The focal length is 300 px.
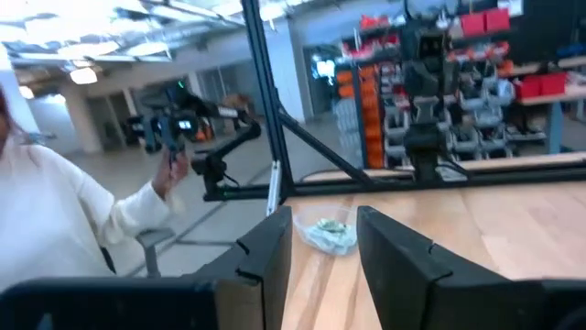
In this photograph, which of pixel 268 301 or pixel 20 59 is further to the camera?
pixel 20 59

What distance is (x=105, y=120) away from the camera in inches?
195.64

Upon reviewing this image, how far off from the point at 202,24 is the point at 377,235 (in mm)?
5388

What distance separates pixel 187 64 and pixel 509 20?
14.510ft

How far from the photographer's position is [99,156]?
5.155m

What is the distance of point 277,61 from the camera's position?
4781 millimetres

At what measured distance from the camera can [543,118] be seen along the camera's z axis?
7.238 feet

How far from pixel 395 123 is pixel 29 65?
5568 mm

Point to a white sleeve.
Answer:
(96, 200)

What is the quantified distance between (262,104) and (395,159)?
5.930 ft

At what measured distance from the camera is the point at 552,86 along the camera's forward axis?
6.049ft

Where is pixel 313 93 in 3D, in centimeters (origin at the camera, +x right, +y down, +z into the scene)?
(30.6, -119.8, 478.9)

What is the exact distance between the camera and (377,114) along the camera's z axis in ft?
8.189

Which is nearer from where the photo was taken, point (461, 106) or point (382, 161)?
point (461, 106)

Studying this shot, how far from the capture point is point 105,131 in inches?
196.83

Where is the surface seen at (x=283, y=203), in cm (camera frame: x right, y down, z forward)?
(-3.0, 9.5, 79.2)

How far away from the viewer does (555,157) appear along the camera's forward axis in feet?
2.297

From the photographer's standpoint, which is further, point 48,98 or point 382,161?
point 48,98
